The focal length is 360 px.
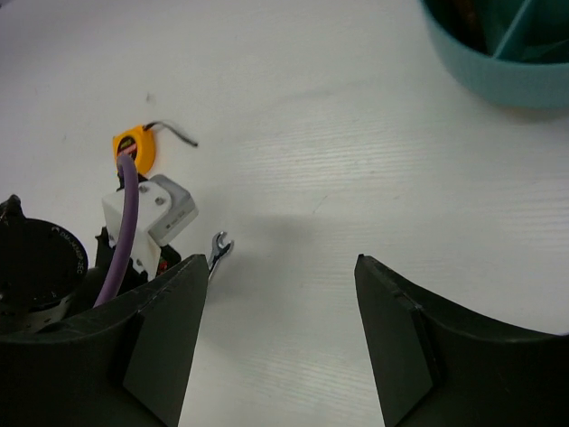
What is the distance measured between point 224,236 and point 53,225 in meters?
0.194

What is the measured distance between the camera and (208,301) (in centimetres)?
38.1

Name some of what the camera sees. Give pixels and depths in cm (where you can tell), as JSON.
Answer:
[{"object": "round yellow-orange tape measure", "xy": [135, 149]}, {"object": "cup", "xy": [499, 66], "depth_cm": 18.1}, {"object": "tape measure strap", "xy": [179, 134], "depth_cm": 41.5}]

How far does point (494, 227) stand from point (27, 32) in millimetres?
782

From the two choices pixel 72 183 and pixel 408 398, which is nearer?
pixel 408 398

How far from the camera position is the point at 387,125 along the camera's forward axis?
29.7 cm

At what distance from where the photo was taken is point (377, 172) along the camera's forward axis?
29.9 centimetres

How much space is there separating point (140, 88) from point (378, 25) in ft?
1.011

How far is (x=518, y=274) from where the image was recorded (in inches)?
9.70

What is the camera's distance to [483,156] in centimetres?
26.1

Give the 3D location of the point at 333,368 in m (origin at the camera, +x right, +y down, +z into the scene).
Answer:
(0.043, 0.135, 0.308)

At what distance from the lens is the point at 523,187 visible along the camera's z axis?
24.8 cm

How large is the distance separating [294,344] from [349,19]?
30.0cm

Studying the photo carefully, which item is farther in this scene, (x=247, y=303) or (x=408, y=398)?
(x=247, y=303)

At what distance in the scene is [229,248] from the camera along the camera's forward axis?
0.370 metres

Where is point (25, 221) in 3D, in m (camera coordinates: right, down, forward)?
(-0.136, 0.004, 0.184)

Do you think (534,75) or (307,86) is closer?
(534,75)

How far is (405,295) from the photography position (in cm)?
9.5
